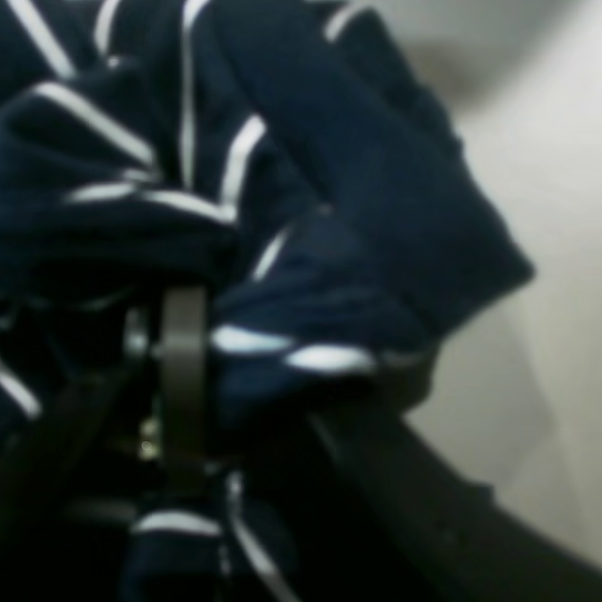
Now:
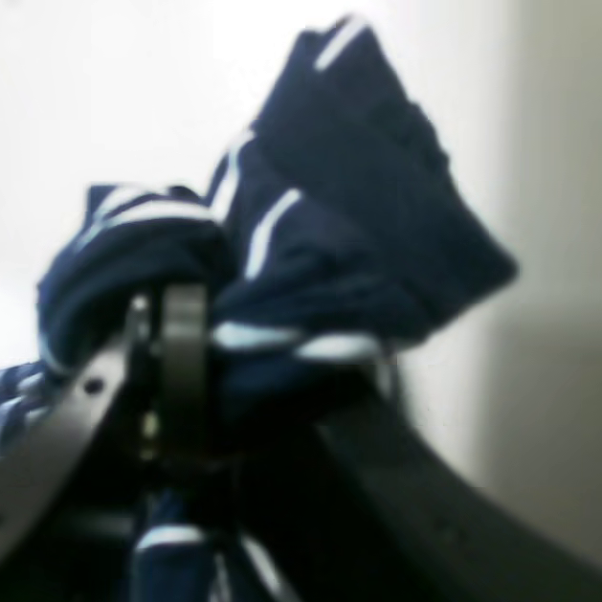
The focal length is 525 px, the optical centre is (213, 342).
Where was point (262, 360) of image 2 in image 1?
moved
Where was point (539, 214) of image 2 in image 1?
out of view
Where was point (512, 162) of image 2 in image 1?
out of view
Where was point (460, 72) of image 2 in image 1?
out of view
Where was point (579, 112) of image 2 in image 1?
out of view
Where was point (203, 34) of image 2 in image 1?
out of view
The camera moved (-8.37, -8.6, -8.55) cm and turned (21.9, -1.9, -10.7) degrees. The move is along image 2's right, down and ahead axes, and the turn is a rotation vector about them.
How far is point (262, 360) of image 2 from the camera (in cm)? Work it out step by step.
Same point in image 1: it moved, so can't triangulate
Depth by eye ≈ 8.8 cm
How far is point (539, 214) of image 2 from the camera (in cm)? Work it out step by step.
Same point in image 1: out of view, so can't triangulate
Depth by eye ≈ 25.7 cm
